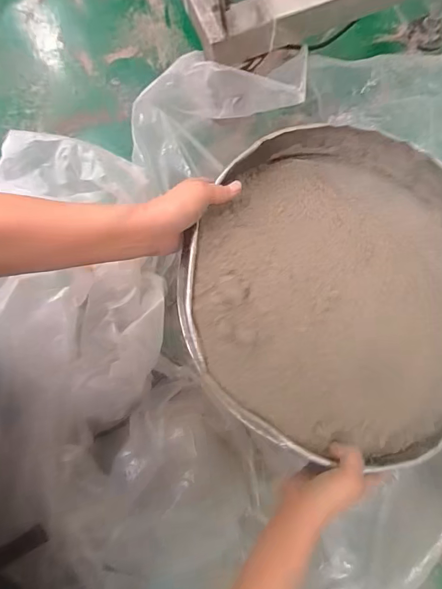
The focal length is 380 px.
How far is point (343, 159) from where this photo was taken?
53.0 centimetres

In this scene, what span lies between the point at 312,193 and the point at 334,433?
30.0 cm

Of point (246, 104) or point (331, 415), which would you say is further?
point (246, 104)

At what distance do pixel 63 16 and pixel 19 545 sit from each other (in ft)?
2.959

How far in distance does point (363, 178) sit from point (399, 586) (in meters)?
0.547

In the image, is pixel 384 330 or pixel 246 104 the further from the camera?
pixel 246 104

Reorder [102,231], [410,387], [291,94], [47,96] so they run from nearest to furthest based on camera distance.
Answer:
1. [102,231]
2. [410,387]
3. [291,94]
4. [47,96]

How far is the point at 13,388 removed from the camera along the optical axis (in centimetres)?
47.1

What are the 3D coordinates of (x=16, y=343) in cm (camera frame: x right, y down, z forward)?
(-24.6, 6.2, 47.8)

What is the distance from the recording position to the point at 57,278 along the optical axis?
20.15 inches

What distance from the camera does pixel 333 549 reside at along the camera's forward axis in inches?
19.57

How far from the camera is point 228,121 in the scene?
0.702m

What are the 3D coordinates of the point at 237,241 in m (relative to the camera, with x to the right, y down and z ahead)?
(0.020, -0.058, 0.436)

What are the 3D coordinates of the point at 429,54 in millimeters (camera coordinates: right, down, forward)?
(404, -459, 740)

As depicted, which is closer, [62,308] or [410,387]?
[410,387]

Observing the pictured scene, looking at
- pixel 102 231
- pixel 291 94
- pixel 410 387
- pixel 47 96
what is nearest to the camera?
pixel 102 231

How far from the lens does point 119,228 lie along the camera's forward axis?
380mm

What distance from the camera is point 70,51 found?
2.581 ft

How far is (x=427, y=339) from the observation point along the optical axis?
434mm

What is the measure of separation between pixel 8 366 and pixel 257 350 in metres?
0.307

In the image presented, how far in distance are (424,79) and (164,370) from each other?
0.687 m

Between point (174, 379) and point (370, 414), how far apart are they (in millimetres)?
298

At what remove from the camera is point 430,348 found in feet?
1.414
